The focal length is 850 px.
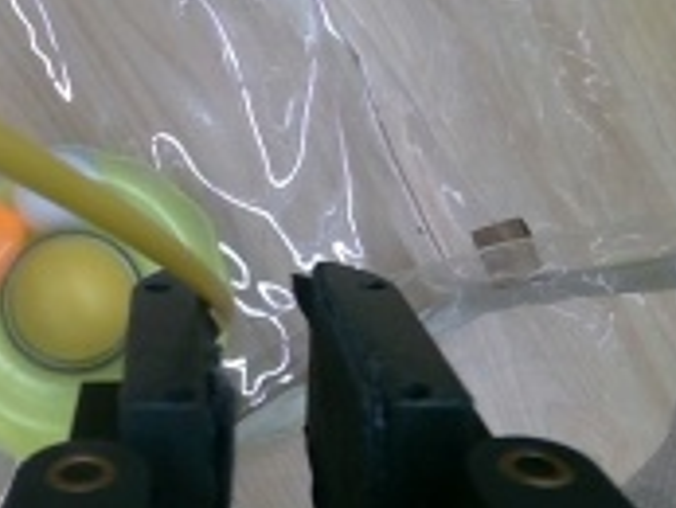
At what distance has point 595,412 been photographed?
327mm

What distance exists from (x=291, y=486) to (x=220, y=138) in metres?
0.120

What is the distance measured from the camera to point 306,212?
0.967ft

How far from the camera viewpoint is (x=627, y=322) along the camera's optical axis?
334mm

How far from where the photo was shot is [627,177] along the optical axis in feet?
1.112

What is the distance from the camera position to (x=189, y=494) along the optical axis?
79mm

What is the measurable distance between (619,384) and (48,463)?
0.952 feet

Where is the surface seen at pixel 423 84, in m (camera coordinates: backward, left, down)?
(-0.314, -0.029, -0.060)

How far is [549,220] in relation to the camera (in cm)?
32.5

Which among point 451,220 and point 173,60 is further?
point 451,220

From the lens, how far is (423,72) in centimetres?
31.4

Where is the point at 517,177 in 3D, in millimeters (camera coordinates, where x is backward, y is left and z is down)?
(-323, -63, -27)

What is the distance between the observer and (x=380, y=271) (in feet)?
0.992

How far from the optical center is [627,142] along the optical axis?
34.0 centimetres

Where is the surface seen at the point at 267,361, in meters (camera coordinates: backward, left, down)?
(-0.284, 0.024, 0.036)

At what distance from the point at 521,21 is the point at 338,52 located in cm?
7.3

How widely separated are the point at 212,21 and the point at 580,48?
13.9cm

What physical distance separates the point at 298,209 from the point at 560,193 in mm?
100

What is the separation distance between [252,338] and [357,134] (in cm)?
8.0
